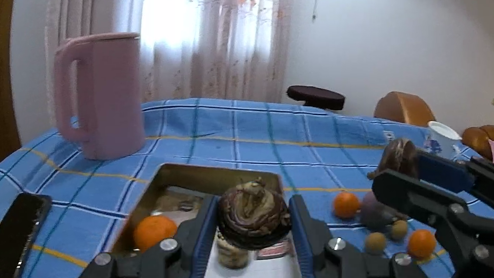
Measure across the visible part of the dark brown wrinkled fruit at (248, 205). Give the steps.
Physical size ~ 3.5 cm
Edge pixels: (241, 183), (263, 248)
Size in the image = sqrt((263 - 241)**2 + (248 - 183)**2) = 69 px
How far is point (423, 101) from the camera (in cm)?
129.0
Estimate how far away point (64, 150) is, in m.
0.307
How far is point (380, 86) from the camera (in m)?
2.198
